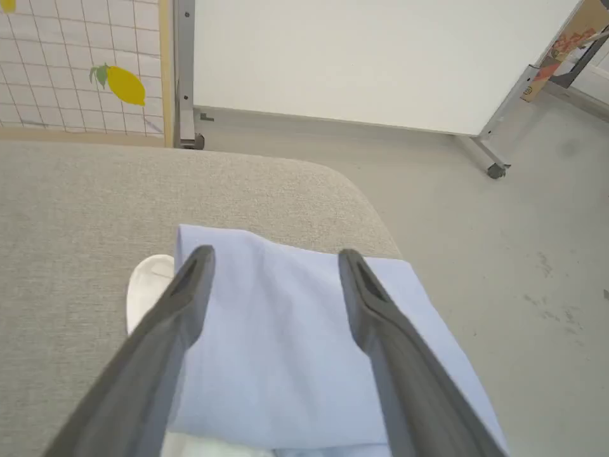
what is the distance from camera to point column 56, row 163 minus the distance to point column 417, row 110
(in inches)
-34.3
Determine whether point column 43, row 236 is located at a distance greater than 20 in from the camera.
no
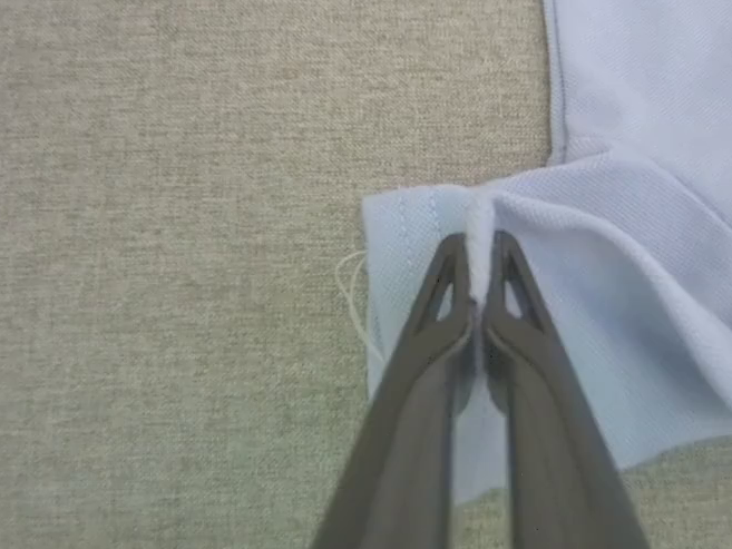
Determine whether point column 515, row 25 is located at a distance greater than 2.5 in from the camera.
yes
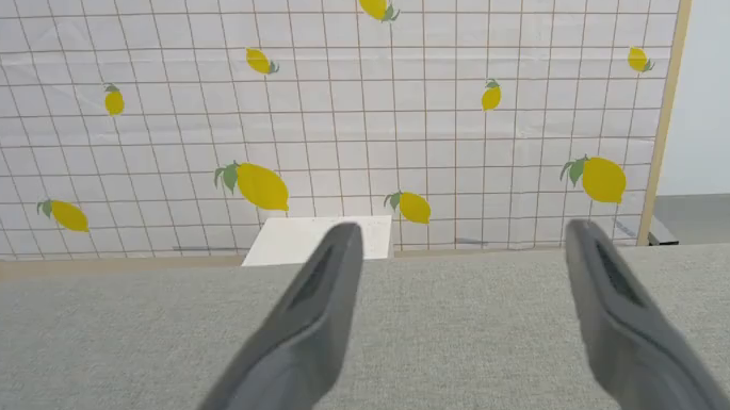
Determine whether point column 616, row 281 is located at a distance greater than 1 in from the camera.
yes
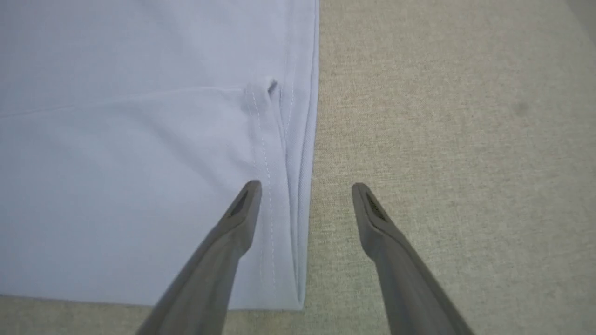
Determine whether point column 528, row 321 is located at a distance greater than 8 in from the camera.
no
